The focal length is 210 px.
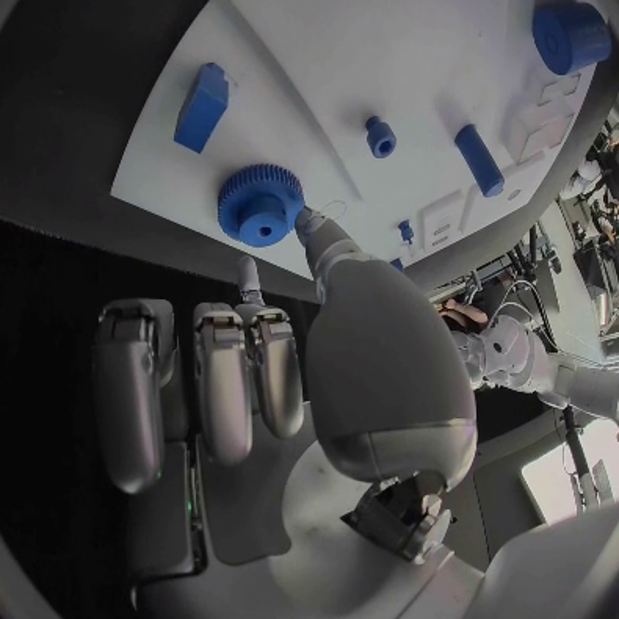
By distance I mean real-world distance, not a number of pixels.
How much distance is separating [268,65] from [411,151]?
0.095 metres

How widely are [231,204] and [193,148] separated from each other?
5.2 cm

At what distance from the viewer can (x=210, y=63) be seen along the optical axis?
0.055 m

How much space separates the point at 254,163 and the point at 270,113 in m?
0.030

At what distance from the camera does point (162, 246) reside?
154 millimetres

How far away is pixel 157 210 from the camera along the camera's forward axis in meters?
0.113

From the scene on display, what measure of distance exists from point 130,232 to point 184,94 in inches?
4.37

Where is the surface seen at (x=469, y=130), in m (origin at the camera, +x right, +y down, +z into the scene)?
(0.102, -0.087, 0.090)

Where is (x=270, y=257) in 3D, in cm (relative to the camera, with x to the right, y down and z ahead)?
(-4.1, -4.3, 21.3)

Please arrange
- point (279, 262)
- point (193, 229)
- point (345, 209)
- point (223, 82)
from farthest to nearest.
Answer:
point (279, 262) → point (345, 209) → point (193, 229) → point (223, 82)

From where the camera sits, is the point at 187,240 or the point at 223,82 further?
the point at 187,240

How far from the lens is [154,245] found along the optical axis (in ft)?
0.484

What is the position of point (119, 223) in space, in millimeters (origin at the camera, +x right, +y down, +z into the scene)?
(-143, -48, 113)

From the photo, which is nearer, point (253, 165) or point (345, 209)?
point (253, 165)

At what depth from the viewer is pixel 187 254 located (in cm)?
17.4

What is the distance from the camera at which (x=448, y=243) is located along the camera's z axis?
31.0 centimetres

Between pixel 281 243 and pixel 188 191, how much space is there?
0.321 feet

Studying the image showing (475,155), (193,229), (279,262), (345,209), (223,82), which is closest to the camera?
(223,82)

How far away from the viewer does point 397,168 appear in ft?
0.400

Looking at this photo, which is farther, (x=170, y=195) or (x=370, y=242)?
(x=370, y=242)

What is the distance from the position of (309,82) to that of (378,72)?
0.031 meters

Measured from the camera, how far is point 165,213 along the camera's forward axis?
0.118 metres

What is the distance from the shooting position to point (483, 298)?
4.478ft
